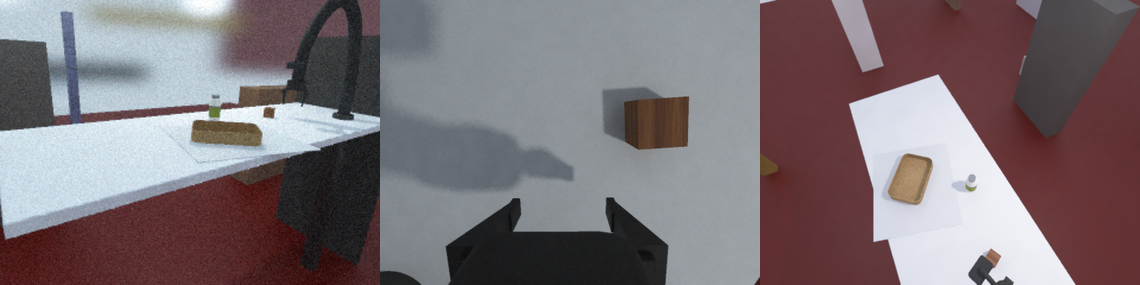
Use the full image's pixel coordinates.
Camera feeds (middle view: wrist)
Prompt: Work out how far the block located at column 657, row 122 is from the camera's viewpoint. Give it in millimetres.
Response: 173 mm

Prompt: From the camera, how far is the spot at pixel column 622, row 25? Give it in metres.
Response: 0.20 m

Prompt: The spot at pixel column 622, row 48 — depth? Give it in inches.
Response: 8 in

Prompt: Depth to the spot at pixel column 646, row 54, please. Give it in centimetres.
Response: 20 cm

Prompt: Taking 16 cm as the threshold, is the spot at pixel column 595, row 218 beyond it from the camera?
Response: yes

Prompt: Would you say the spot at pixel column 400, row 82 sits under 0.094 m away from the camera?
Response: no

